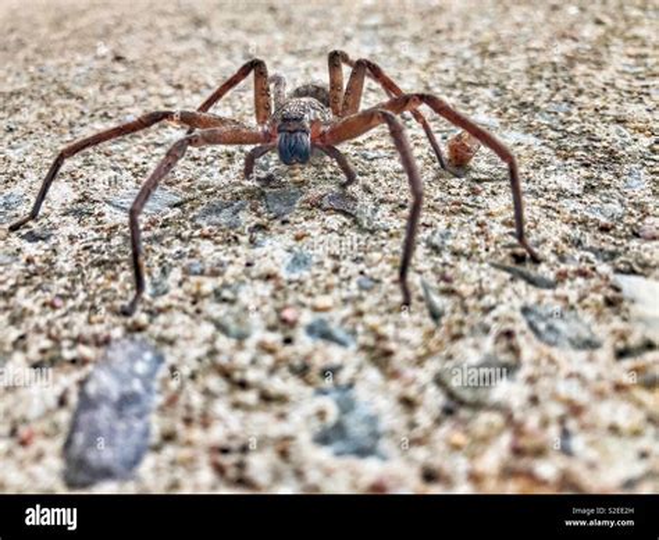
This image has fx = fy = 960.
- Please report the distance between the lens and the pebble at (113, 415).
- 9.9 cm
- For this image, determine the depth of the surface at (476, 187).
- 13.4 cm
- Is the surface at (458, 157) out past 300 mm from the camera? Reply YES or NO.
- NO
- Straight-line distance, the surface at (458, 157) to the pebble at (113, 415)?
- 6.5 cm
